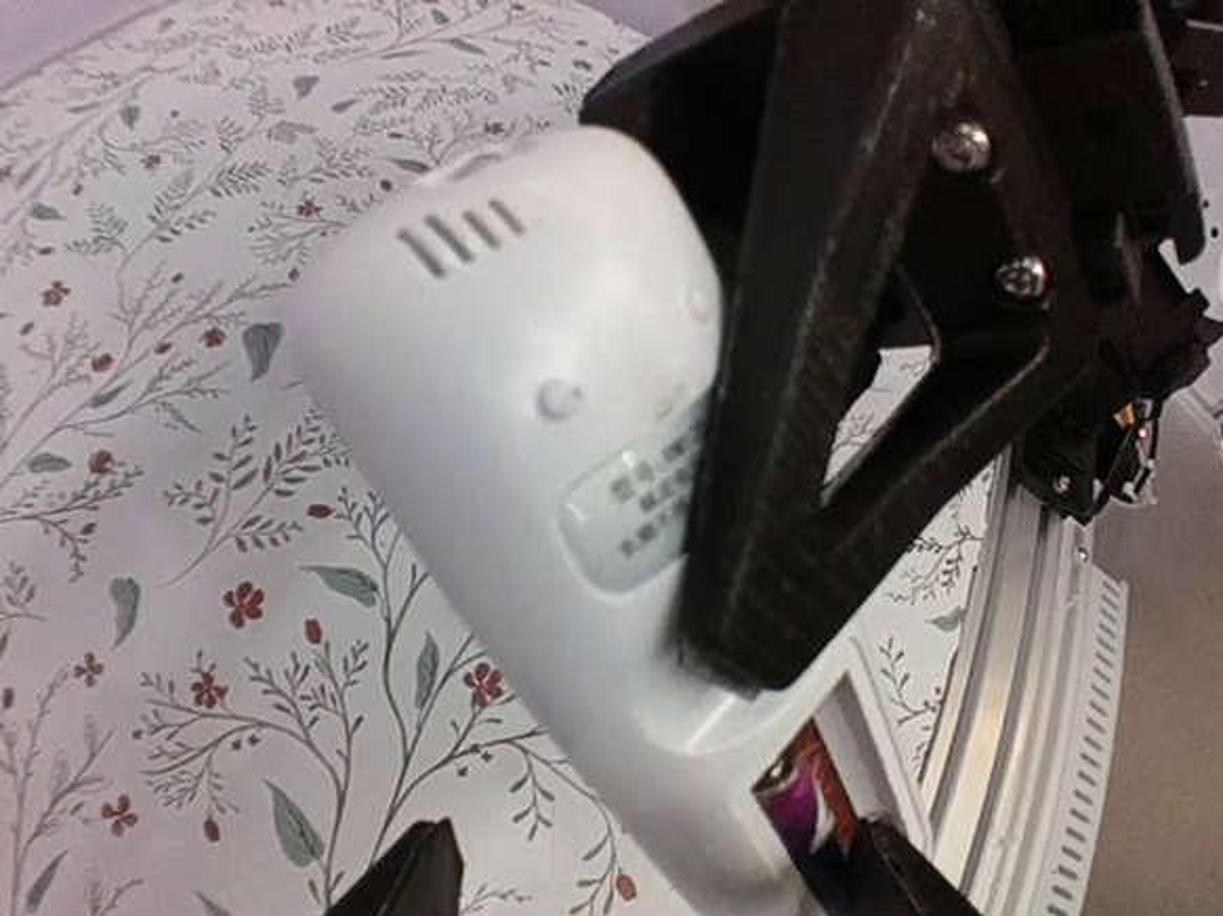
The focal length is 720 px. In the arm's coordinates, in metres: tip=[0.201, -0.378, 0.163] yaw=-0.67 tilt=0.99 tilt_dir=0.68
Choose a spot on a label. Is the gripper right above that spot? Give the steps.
Label: pixel (648, 509)
Spot straight below the gripper: (652, 865)
Gap right in the image ≈ -0.016 m
Gap up in the image ≈ 0.030 m
Image right, in the arm's axes = (cos(yaw), sin(yaw)) = (cos(-0.67), sin(-0.67)) = (0.784, -0.621)
Image up, in the arm's axes = (-sin(yaw), cos(yaw)) = (0.621, 0.784)
Move = gap right × image right + gap up × image up = -0.016 × (0.784, -0.621) + 0.030 × (0.621, 0.784) = (0.006, 0.033) m
New position = tip + move = (0.201, -0.378) + (0.006, 0.033) = (0.207, -0.345) m
Length of the move = √(0.006² + 0.033²) = 0.034 m
Lined up (within 0.02 m)? 0.034 ≥ 0.02, so no
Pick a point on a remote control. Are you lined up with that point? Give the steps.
Remote control: pixel (509, 421)
Spot straight below the gripper: (652, 865)
Gap right in the image ≈ -0.030 m
Gap up in the image ≈ 0.033 m
Image right, in the arm's axes = (cos(yaw), sin(yaw)) = (cos(-0.67), sin(-0.67)) = (0.784, -0.621)
Image up, in the arm's axes = (-sin(yaw), cos(yaw)) = (0.621, 0.784)
Move = gap right × image right + gap up × image up = -0.030 × (0.784, -0.621) + 0.033 × (0.621, 0.784) = (-0.003, 0.045) m
New position = tip + move = (0.201, -0.378) + (-0.003, 0.045) = (0.198, -0.333) m
Length of the move = √((-0.003)² + 0.045²) = 0.045 m
Lined up (within 0.02 m)? 0.045 ≥ 0.02, so no
